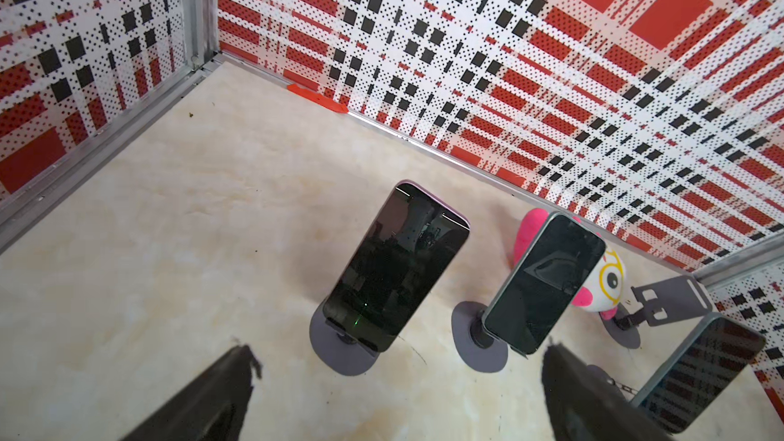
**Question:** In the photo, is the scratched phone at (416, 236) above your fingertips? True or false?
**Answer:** True.

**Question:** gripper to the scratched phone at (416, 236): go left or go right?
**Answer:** Right.

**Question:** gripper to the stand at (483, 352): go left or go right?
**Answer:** Right.

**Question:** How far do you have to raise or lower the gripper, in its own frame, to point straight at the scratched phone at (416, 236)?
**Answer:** 5.7 cm down.

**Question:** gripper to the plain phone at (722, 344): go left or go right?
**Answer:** Right.

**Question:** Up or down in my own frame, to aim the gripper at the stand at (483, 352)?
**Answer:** Down.

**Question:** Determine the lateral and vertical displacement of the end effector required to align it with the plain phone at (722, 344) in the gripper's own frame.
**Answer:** 35.3 cm right, 20.0 cm down.

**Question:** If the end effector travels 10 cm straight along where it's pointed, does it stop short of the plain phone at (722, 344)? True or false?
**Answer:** True.

